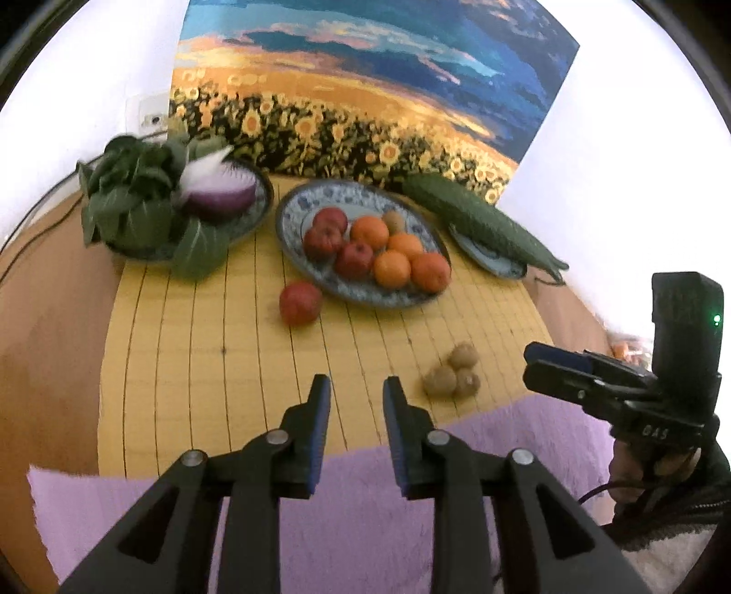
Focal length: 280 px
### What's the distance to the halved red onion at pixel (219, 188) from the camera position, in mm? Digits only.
179

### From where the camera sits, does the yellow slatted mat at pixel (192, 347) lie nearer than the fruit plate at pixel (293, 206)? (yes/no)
Yes.

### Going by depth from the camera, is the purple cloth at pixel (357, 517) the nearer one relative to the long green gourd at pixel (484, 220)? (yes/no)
Yes.

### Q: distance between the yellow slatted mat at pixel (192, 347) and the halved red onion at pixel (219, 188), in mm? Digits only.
119

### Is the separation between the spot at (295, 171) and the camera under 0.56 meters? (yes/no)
Yes.

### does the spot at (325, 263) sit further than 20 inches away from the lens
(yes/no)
No.

